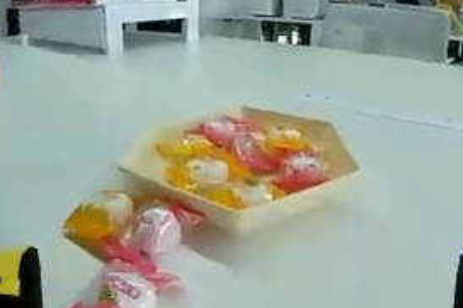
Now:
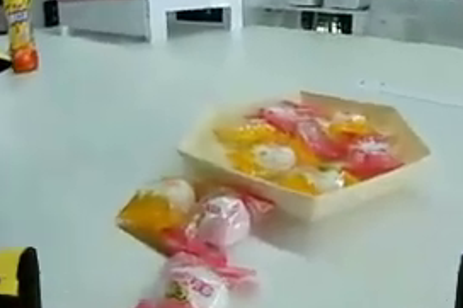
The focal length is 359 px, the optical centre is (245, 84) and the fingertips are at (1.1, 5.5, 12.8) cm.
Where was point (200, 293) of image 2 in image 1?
[128, 295]
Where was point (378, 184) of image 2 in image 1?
[305, 198]
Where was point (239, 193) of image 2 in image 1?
[170, 205]
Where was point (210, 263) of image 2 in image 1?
[141, 270]
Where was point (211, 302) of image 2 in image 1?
[139, 304]
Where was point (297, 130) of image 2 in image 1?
[232, 145]
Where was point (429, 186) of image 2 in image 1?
[361, 200]
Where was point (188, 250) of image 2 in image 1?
[123, 258]
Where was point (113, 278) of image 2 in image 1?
[57, 281]
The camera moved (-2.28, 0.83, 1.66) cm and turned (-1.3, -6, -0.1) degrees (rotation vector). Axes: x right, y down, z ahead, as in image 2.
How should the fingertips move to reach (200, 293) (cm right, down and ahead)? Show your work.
Same point in image 1: (128, 295)
Lens distortion: too large to triangulate
Depth ~ 14.6 cm
Right of the camera ~ -2.1 cm
Down from the camera ~ 9.7 cm
From the fingertips = (right, down, depth) - fingertips = (-2.1, 9.7, 14.6) - (1.1, 5.5, 12.8) = (-3.2, 4.2, 1.8) cm
Between the fingers? no
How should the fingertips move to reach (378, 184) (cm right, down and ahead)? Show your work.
Same point in image 1: (305, 198)
Lens distortion: too large to triangulate
Depth ~ 22.5 cm
Right of the camera ~ 9.0 cm
Down from the camera ~ 6.8 cm
From the fingertips = (right, down, depth) - fingertips = (9.0, 6.8, 22.5) - (1.1, 5.5, 12.8) = (7.9, 1.3, 9.7) cm
Between the fingers? no
